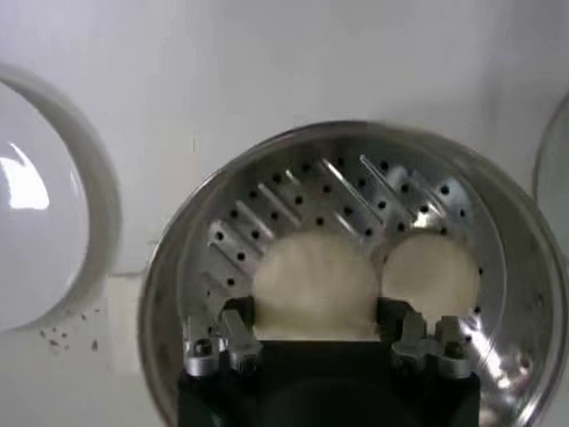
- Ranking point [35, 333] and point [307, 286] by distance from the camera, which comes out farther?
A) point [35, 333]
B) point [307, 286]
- A) point [35, 333]
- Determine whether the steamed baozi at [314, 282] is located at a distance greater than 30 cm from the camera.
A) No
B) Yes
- A) No
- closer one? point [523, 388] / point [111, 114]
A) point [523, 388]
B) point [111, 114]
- A) point [523, 388]
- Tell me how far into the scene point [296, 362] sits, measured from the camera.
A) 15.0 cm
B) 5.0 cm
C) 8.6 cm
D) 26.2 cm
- A) 15.0 cm
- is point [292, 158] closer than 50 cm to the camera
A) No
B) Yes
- B) Yes
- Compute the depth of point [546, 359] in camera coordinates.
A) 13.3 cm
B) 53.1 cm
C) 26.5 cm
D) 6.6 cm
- C) 26.5 cm
